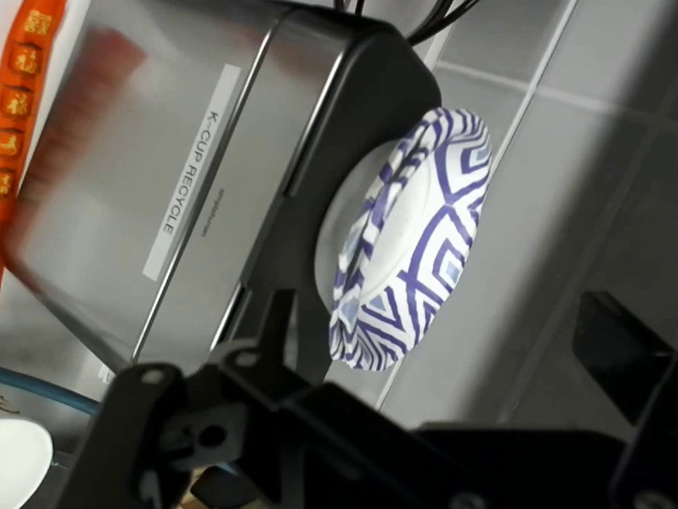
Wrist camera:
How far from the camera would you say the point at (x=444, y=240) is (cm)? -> about 22.6 cm
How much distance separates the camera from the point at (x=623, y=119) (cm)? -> about 42.5 cm
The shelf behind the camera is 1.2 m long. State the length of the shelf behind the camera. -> The shelf behind the camera is 1.2 m long.
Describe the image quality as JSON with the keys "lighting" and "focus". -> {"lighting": "moderate, with a dark shadow on the right", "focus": "slightly soft, with the gripper in the foreground blurred"}
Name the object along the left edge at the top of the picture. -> A red strip with gold characters
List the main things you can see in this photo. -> A metallic bin with a label, a white dish with a blue-and-white patterned fabric cover or rim, a red strip with gold characters, some cables, a tiled floor or wall, and black gripper parts are in view.
